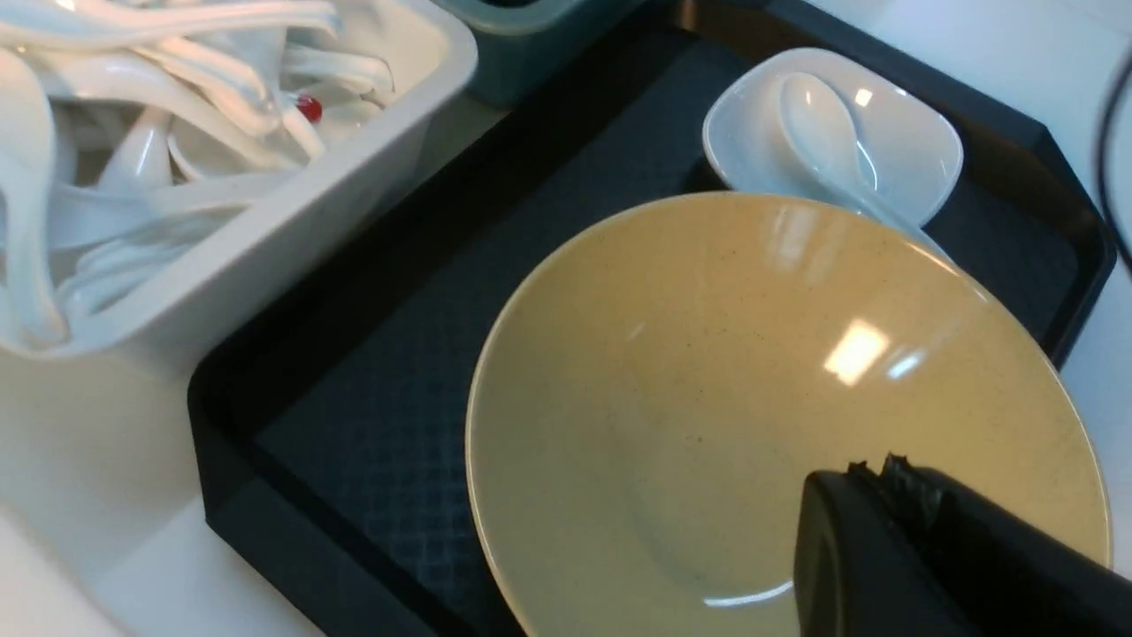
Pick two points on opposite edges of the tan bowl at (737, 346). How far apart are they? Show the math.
Actual size: about 22.0 cm
Edge pixels: (468, 473), (1038, 349)
Size in the image = sqrt((1038 - 468)^2 + (473 - 349)^2) = 583 px
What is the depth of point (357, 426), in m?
0.349
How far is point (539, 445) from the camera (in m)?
0.301
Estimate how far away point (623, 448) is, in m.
0.338
